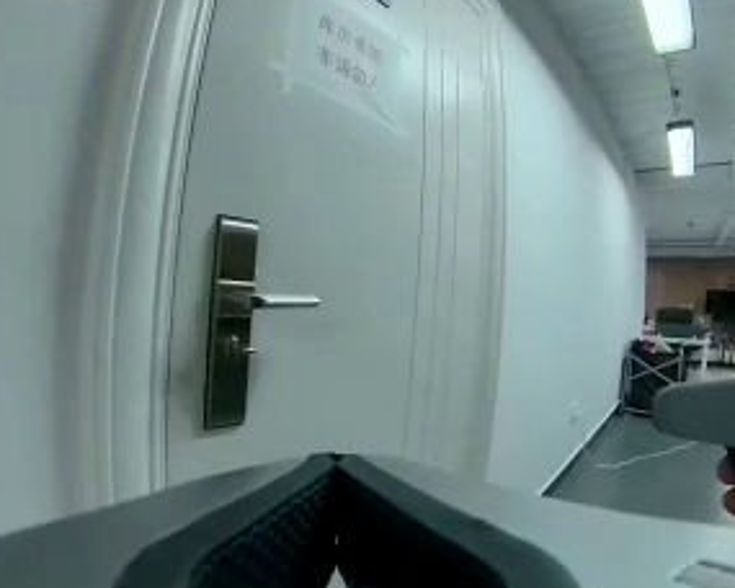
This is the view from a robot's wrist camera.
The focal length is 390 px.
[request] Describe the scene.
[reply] A closed white door with a metal lever handle and a taped-up sign fills much of the view, with dark gripper jaws at the bottom edge. To the right, a white wall runs back into a room with a grey floor, bright ceiling lights and some furniture in the distance.
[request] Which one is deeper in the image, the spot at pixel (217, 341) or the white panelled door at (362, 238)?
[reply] The white panelled door at (362, 238).
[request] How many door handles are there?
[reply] There is one door handle.
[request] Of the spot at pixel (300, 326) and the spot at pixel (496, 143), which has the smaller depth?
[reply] The spot at pixel (300, 326).
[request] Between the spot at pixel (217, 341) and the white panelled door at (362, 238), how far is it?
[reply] 14.0 in.
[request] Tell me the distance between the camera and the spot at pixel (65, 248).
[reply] 15.4 in.
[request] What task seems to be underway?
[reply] The gripper seems to be approaching the door, probably to open it by its handle.
